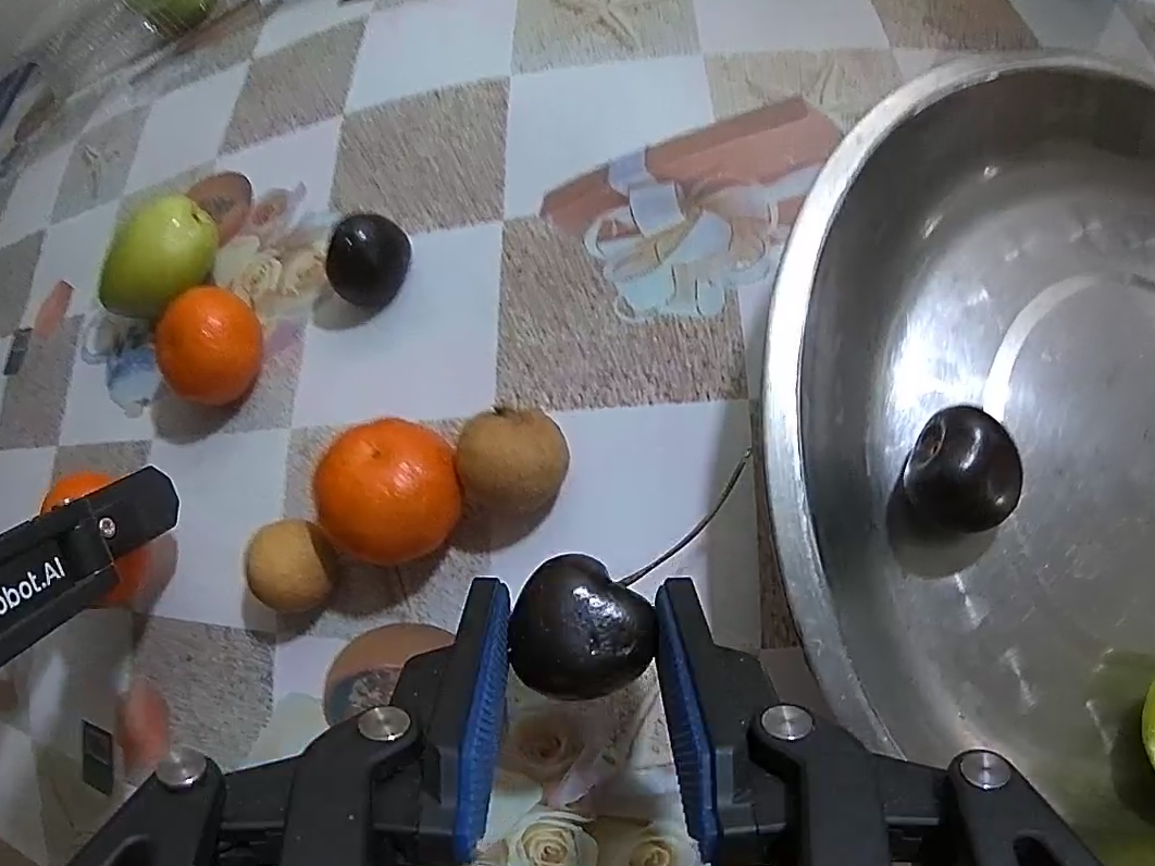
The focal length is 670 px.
> In a vertically flipped version of this photo, is the steel bowl at (x=1057, y=246) on the left or right?
right
> Mirror this picture across its vertical midline: is the steel bowl at (x=1057, y=246) now right or left of centre?
left
> In a horizontally flipped copy of this photo, which side would the green fruit at (x=163, y=250) be on compared with the dark fruit at (x=580, y=633), left or right?
right
> Is the strip of image to the left of the green fruit at (x=163, y=250) wider than the strip to its right?
no
> When rendering a z-buffer whose values increase with distance from the camera, which has the larger value, the dark fruit at (x=580, y=633) or the green fruit at (x=163, y=250)?
the green fruit
